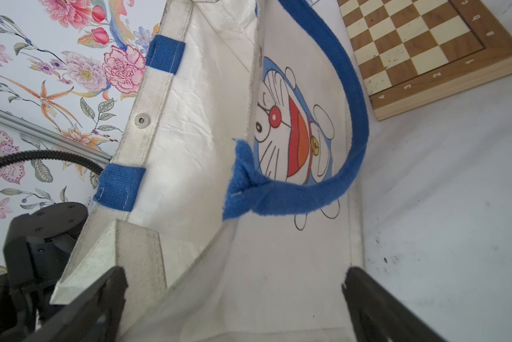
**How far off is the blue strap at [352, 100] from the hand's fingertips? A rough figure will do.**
approximately 0.18 metres

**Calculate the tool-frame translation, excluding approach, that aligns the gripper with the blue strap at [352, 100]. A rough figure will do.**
right: 0.11 metres / up: 0.04 metres

